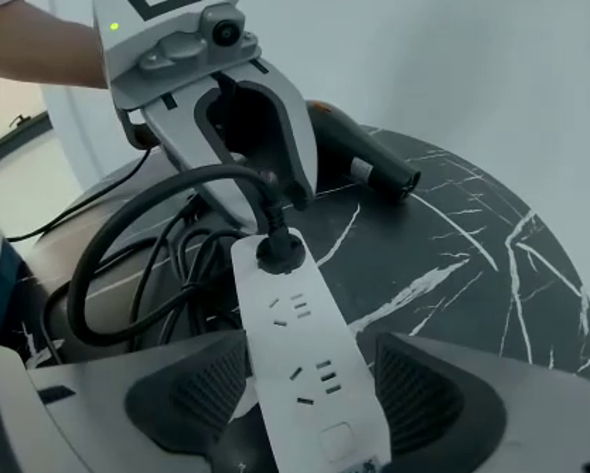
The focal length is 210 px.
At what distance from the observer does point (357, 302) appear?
0.15 metres

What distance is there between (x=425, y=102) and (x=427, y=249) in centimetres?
41.1

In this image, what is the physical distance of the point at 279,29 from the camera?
23.64 inches

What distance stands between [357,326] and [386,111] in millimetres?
547

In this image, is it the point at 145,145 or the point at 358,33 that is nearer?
the point at 145,145

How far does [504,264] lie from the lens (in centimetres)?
15.9

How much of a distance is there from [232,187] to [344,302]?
11.0 centimetres

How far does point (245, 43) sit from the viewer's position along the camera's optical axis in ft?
0.36

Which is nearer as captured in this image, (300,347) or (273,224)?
(300,347)

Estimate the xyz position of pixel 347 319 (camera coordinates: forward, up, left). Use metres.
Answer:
(0.142, -0.059, -0.036)

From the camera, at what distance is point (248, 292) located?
134 millimetres

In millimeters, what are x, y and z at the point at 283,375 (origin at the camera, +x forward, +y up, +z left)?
(93, -66, 6)

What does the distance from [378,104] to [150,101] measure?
22.13 inches

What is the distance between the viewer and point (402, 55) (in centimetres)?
36.8

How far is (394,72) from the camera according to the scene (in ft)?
1.33

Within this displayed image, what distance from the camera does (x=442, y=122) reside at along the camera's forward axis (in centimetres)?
37.1

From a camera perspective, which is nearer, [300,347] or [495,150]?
[300,347]

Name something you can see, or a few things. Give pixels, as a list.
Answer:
- cord (130, 242)
